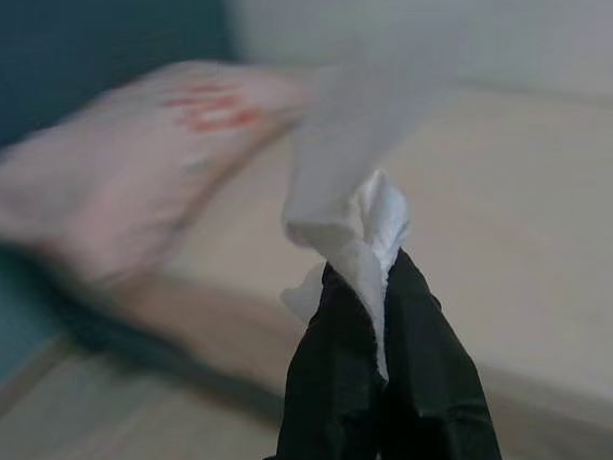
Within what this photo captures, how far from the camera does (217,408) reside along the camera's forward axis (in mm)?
959

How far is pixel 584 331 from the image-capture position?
1.756 ft

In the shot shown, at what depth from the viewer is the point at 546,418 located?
1.614 ft

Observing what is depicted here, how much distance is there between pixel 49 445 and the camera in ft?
3.05

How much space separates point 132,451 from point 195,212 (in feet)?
1.67

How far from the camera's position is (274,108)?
914mm

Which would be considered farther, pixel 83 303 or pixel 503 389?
pixel 83 303

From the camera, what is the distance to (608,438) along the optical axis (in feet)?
1.54

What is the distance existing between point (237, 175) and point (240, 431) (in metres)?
0.52

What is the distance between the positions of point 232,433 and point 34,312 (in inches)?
20.08

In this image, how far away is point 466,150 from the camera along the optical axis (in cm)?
85.1

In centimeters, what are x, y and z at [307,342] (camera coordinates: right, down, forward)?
(0.0, 1.7, 6.9)

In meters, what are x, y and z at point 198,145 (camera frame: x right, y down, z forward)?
(-0.189, -0.149, 0.780)

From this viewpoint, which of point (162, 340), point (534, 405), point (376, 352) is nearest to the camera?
point (376, 352)

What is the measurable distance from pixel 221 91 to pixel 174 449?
71.7cm

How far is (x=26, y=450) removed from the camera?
92.9cm

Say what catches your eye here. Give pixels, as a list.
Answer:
- tissue (354, 220)

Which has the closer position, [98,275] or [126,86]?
[98,275]
